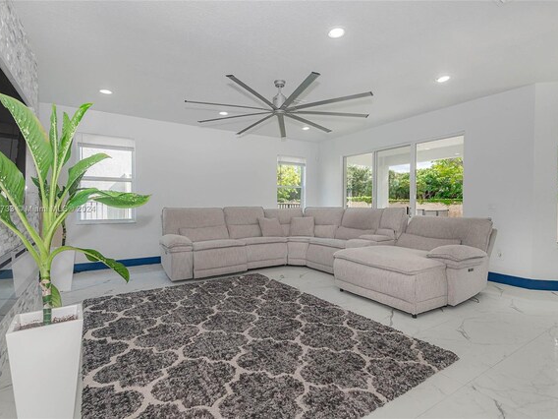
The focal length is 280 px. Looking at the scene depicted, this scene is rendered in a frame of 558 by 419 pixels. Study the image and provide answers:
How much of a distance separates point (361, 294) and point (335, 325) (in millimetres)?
810

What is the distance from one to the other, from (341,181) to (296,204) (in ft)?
4.15

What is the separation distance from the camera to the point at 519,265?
12.5 ft

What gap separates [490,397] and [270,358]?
134 centimetres

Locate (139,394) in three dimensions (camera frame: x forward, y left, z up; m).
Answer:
(1.66, 0.80, -1.07)

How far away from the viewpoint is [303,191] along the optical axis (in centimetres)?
722

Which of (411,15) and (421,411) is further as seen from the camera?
(411,15)

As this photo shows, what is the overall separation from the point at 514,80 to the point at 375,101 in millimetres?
1679

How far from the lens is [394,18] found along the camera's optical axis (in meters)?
2.34

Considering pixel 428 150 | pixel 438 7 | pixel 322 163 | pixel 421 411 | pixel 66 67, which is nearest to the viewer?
pixel 421 411

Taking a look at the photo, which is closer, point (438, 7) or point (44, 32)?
point (438, 7)

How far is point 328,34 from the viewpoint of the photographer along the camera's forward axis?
2.57 m

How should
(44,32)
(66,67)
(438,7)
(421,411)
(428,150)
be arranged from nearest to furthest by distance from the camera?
(421,411), (438,7), (44,32), (66,67), (428,150)

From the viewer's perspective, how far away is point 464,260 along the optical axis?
9.53ft

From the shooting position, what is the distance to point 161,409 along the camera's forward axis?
60.7 inches

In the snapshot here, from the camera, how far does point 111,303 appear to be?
3148 millimetres

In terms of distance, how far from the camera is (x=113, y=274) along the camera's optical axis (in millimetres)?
4433

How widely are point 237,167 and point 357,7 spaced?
4296 millimetres

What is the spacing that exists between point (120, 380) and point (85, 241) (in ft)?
12.0

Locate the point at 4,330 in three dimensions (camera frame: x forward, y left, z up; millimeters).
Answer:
(2028, 1923, -851)

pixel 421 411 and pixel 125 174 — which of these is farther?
pixel 125 174

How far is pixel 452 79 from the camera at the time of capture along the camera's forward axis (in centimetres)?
351

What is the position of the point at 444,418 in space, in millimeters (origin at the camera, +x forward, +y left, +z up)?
(1447, -851, -1073)
